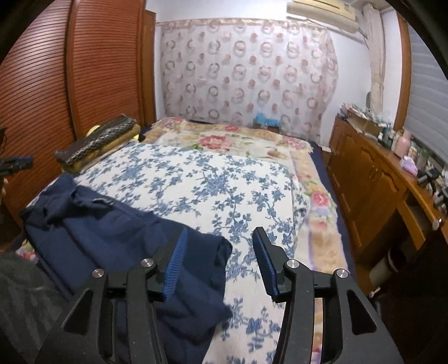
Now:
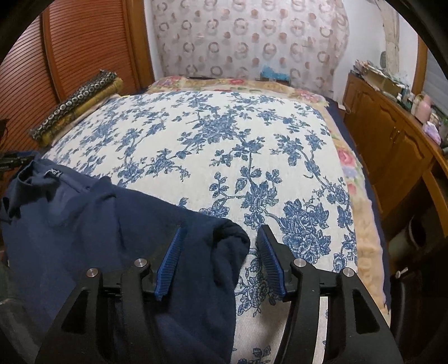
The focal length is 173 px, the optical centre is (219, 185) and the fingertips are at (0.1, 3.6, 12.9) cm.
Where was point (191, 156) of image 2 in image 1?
[201, 203]
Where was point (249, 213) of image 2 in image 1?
[232, 235]
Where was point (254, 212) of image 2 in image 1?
[234, 235]
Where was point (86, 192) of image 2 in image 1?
[139, 219]
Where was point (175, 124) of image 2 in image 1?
[189, 179]
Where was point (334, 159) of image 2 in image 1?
[289, 206]
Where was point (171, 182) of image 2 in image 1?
[190, 217]
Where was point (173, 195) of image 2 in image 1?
[192, 224]
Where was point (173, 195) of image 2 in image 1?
[192, 225]
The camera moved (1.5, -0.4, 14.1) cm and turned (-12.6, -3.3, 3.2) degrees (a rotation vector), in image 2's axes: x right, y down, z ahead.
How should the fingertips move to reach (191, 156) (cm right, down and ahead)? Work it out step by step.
Match in image 1: (201, 203)
Lens distortion: small
With the camera's turn undone = (201, 203) rotated by (12.6, 3.3, -3.2) degrees = (211, 166)
Shift in x = 211 − 191 = 20 px
Pixels from centre = 211 − 219 = -8 px
Depth = (focal length × move right − pixels from centre × move ahead) / shift = (173 × 1.5 − (-8) × 14.1) / 20 = (259.5 − (-112.8)) / 20 = 372.3 / 20 = 18.6 cm
Right of the camera = (x − centre x) × depth / focal length = (191 − 219) × 18.6 / 173 = -3.0 cm
Down from the camera = (y − centre y) × depth / focal length = (156 − 185) × 18.6 / 173 = -3.1 cm
Offset = (right, down, depth) − fingertips = (-3.0, -3.1, 18.6) − (0.1, 3.6, 12.9) = (-3.1, -6.7, 5.7) cm
Between the fingers? no
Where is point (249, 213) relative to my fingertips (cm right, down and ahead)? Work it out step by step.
Match in image 1: (232, 235)
Lens distortion: too large to triangulate
Estimated depth ≈ 13.9 cm
Right of the camera = (x − centre x) × depth / focal length = (249 − 219) × 13.9 / 173 = 2.4 cm
Down from the camera = (y − centre y) × depth / focal length = (213 − 185) × 13.9 / 173 = 2.2 cm
Offset = (right, down, depth) − fingertips = (2.4, 2.2, 13.9) − (0.1, 3.6, 12.9) = (2.3, -1.4, 1.0) cm
Between the fingers? maybe
